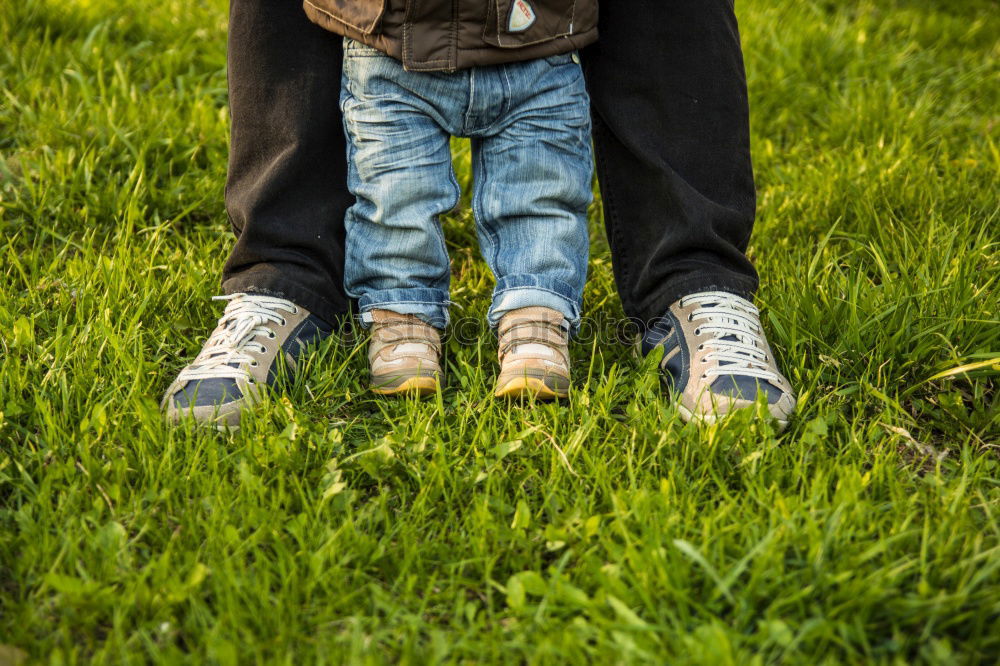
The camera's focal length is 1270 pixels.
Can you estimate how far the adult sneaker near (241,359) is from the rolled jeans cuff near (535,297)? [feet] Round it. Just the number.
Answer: 1
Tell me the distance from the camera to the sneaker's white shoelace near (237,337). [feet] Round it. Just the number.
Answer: 5
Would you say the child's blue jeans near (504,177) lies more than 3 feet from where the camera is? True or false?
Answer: True.
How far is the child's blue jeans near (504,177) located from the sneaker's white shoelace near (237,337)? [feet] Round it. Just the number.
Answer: 1
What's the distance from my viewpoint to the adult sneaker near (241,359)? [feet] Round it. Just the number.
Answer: 5
